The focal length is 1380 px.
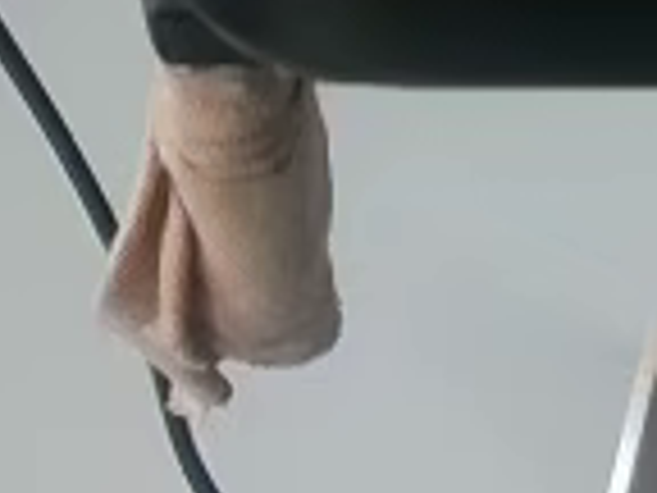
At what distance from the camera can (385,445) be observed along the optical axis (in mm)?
342

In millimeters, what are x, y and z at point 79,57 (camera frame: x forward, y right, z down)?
(422, -74, -57)

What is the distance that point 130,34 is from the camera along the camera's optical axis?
1.395 ft

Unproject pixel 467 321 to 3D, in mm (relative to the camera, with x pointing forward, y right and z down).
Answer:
(357, 36, 20)

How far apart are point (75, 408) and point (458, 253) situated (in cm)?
10.7

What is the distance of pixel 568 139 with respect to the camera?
38.6cm

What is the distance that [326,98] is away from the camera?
403 millimetres

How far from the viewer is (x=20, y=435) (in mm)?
356

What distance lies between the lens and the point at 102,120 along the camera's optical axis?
40.8 centimetres

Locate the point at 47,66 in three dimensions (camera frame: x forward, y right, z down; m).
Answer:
(0.421, -0.083, -0.054)

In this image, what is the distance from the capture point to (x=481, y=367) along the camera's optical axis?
1.147ft

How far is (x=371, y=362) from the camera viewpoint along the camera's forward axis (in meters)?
0.355

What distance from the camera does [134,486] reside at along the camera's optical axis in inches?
13.57

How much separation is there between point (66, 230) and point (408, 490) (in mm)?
124
